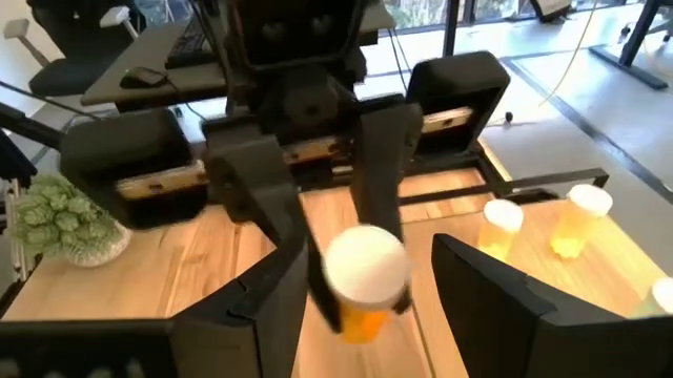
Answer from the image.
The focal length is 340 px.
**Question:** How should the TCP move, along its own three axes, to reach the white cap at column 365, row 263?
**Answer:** 0.003 m left, 0.005 m down and 0.002 m back in the gripper frame.

